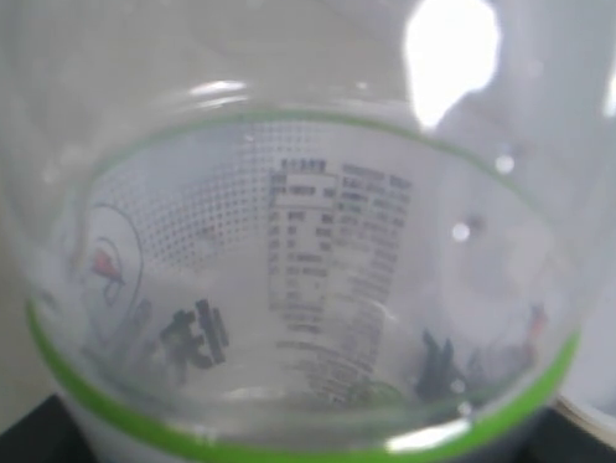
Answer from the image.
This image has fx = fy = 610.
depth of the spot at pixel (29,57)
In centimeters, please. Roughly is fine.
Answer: Approximately 33 centimeters.
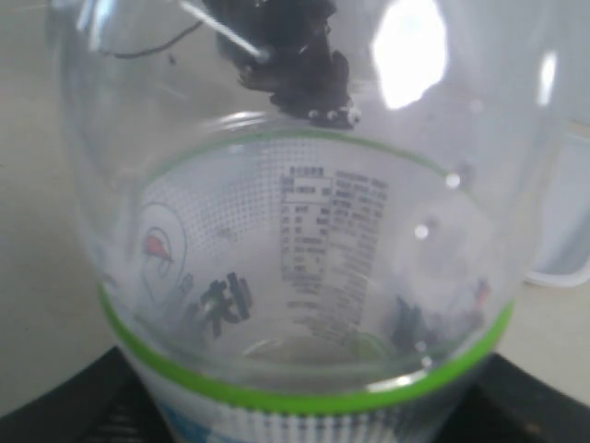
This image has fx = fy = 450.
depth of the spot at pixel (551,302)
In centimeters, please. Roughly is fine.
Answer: Approximately 23 centimeters.
